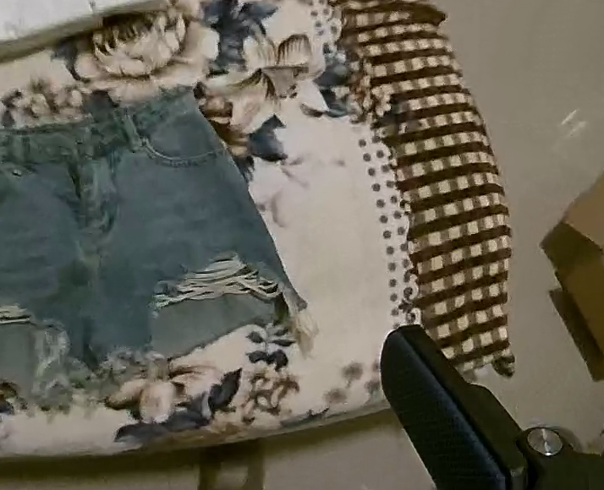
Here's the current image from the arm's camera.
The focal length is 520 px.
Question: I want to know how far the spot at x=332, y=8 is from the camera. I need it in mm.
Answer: 710 millimetres

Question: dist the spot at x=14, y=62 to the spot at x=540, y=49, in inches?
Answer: 60.1 inches

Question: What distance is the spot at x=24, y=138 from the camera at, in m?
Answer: 0.591 metres

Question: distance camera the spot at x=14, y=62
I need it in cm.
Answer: 61.2 centimetres

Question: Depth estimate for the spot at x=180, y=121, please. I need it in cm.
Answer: 62.6 centimetres

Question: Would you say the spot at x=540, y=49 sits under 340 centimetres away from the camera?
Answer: yes

